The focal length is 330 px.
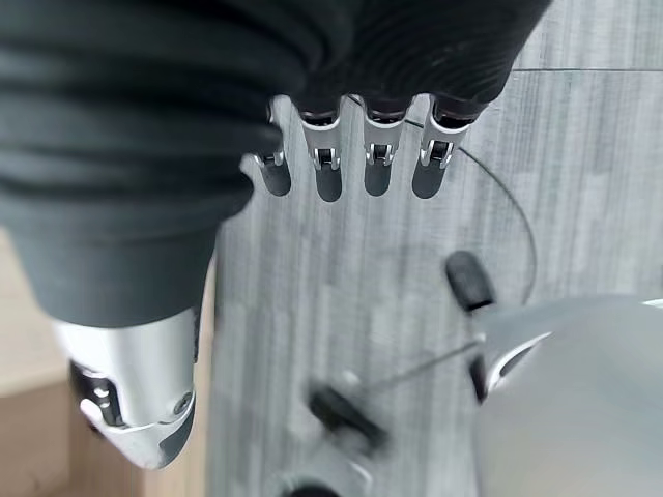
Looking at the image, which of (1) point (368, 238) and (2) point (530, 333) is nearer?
(2) point (530, 333)

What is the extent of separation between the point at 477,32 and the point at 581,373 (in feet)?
0.665

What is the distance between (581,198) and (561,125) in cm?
13.0

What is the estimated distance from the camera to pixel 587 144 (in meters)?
0.550

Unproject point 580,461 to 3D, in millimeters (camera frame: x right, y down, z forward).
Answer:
(132, 98, 159)

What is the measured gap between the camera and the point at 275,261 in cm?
70.0

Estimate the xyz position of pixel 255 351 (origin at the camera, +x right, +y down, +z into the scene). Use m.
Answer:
(-0.133, 0.192, 0.716)

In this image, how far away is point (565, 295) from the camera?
1.837 feet

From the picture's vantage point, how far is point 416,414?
0.626m

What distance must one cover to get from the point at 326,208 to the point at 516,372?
501 millimetres

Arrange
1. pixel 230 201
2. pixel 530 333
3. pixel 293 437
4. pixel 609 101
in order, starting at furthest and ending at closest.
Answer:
1. pixel 293 437
2. pixel 609 101
3. pixel 530 333
4. pixel 230 201

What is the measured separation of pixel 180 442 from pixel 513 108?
0.701 metres

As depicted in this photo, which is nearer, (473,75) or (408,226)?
(473,75)

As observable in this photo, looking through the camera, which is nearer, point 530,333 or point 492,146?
point 530,333

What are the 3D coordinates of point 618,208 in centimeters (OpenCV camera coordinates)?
(50.8, -9.3, 54.0)

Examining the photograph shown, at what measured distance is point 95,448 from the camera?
0.758 metres

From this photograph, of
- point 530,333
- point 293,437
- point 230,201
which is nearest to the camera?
point 230,201

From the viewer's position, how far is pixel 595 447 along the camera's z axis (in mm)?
158

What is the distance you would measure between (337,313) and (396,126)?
1.769 ft

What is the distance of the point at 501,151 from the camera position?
0.583 m

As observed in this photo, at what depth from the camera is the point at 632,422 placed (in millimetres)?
153

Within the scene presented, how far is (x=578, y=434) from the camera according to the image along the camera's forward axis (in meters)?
0.166

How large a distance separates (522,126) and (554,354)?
52.2 cm
